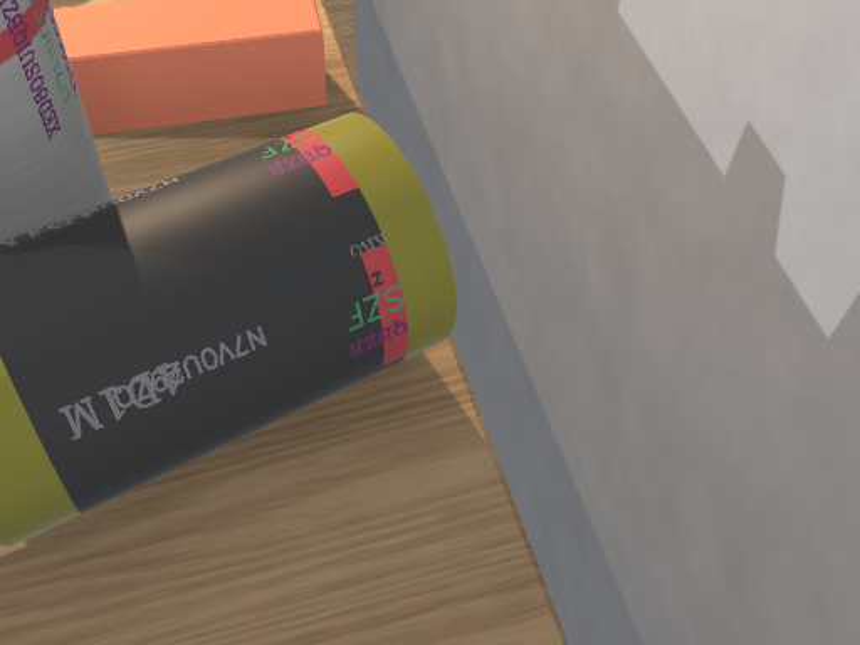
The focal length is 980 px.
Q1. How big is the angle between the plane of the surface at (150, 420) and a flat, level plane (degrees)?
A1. 69°

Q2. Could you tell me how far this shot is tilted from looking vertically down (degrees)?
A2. 36°

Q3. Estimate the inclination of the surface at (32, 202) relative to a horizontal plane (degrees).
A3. 90°

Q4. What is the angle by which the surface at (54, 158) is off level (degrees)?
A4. 90°

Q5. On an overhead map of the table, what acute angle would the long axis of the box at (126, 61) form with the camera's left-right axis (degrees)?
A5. 14°

